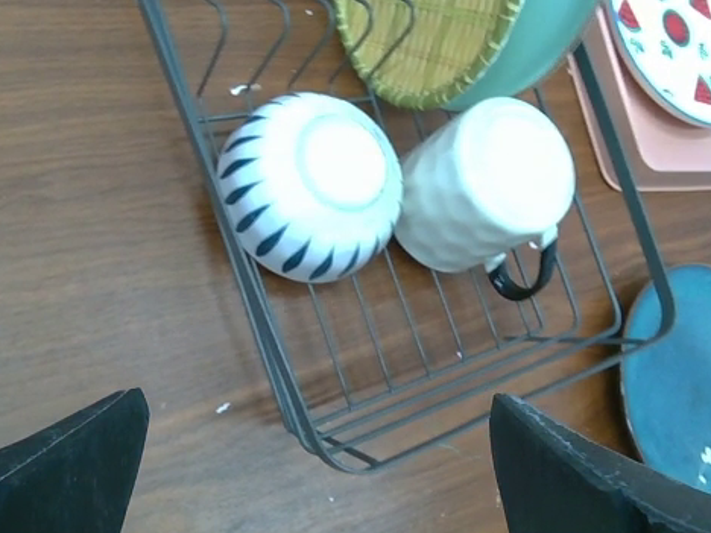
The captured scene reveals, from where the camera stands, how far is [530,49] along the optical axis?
1.112ft

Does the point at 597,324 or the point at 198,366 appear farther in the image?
the point at 597,324

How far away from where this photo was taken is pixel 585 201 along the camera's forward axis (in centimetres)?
51.2

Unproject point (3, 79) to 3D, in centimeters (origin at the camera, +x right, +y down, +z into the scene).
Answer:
(-19.6, -10.4, 33.3)

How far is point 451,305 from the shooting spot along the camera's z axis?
428 millimetres

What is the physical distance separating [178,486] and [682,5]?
628 mm

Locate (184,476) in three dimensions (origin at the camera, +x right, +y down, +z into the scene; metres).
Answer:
(-0.096, 0.118, 0.324)

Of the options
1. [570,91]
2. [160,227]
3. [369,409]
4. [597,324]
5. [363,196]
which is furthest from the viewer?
[570,91]

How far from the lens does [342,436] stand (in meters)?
0.370

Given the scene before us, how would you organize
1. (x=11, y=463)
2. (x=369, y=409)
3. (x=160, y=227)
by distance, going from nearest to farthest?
(x=11, y=463), (x=160, y=227), (x=369, y=409)

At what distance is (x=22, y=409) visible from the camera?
0.298m

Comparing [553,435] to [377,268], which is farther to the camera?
[377,268]

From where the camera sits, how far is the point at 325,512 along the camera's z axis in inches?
13.93

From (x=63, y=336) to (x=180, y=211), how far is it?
0.098 meters

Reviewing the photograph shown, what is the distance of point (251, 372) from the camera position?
0.354 m

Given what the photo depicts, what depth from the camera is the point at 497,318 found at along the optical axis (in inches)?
17.47

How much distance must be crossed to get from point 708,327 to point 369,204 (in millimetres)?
375

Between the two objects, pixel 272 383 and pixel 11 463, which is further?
pixel 272 383

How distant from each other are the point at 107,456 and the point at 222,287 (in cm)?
24.2

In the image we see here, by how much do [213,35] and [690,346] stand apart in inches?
18.25

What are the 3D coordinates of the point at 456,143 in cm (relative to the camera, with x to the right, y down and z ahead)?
(5.5, -6.7, 32.8)

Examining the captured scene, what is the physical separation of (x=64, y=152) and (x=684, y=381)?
50.9 cm

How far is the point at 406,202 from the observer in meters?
0.366
